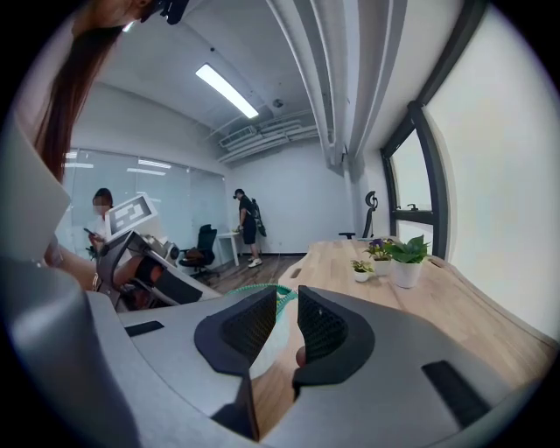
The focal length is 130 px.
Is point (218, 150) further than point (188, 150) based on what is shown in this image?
Yes

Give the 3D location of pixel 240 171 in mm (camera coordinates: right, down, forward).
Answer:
(-1304, -1458, 3495)

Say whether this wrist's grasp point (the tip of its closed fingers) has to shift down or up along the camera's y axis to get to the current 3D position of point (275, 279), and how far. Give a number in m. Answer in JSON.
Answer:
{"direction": "down", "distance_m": 0.917}

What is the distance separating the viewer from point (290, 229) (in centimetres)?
314.5

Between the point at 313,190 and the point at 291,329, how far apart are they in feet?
9.316

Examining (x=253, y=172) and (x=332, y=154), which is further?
(x=253, y=172)

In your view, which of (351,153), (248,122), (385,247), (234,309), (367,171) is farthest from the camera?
(248,122)

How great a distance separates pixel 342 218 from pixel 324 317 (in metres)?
2.887

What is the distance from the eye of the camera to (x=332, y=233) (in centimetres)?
279.6

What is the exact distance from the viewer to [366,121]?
113.9 centimetres

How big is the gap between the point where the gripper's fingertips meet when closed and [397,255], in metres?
0.436

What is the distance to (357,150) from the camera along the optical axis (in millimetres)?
1869

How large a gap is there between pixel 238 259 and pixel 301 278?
10.489 feet

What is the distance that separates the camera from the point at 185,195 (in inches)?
93.60

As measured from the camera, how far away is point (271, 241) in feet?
10.967

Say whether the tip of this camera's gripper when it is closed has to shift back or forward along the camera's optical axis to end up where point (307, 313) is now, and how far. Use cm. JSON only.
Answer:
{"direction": "back", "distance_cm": 2.1}

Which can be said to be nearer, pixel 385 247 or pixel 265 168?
pixel 385 247

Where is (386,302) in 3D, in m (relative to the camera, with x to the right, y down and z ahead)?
(0.292, 0.234, 0.297)

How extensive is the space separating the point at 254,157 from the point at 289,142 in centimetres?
103.4

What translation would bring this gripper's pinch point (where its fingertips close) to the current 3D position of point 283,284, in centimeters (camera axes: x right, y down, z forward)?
(-0.6, 21.0, 42.1)

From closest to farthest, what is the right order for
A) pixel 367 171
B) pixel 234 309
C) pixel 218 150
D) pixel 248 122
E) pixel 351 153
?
pixel 234 309, pixel 367 171, pixel 351 153, pixel 248 122, pixel 218 150

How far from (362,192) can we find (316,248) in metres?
1.523

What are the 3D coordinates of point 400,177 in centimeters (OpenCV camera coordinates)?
(133.4, -53.1, 121.9)

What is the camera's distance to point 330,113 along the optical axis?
2.065 m

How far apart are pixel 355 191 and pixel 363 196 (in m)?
0.342

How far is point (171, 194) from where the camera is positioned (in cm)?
210.1

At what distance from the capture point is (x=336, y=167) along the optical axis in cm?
266.5
